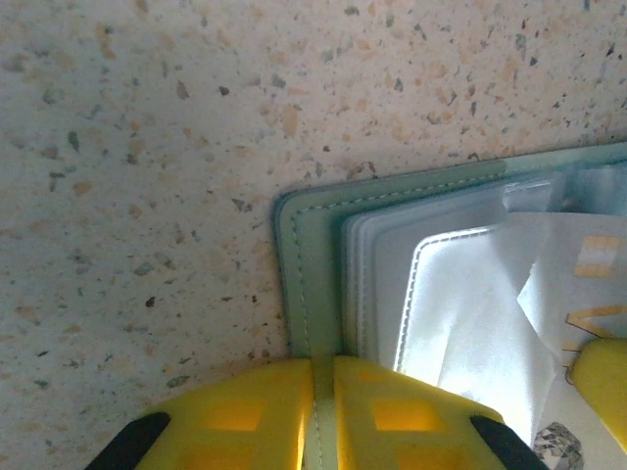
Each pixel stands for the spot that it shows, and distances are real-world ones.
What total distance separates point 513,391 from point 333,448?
0.170ft

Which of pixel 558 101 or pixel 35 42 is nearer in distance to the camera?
pixel 35 42

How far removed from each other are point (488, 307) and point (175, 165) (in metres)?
0.079

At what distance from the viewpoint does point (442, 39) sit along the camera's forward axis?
0.079m

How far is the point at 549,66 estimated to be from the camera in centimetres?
9.1

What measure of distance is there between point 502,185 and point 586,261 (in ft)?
0.100

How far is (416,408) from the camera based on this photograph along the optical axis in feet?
0.224

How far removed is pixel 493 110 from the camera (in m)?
0.089

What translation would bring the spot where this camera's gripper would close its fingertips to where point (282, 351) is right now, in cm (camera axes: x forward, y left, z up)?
(-0.4, 0.8, 0.7)

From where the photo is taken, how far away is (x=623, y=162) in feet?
0.352

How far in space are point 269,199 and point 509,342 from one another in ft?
0.241

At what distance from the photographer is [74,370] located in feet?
0.239

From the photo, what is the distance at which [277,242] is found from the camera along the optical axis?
79 millimetres

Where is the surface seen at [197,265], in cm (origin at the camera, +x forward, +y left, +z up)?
(7.5, 2.3, -0.6)

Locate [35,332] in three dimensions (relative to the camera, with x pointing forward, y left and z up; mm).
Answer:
(68, 50, -18)

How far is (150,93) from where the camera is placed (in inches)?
2.49

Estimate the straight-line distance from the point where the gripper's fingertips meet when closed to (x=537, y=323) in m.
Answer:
0.060

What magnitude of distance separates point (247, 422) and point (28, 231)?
5.1 centimetres

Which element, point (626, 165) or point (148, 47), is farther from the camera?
point (626, 165)

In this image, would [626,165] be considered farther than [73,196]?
Yes

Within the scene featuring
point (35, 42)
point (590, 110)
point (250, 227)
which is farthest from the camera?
point (590, 110)

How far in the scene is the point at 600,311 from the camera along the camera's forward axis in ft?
0.326

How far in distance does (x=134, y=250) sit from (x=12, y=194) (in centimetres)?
2.0

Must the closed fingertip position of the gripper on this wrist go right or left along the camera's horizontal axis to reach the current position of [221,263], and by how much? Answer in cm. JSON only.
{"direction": "left", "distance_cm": 2.0}

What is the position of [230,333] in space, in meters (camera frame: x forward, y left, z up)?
(0.083, 0.018, -0.021)

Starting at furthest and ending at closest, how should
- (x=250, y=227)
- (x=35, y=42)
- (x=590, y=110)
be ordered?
(x=590, y=110), (x=250, y=227), (x=35, y=42)
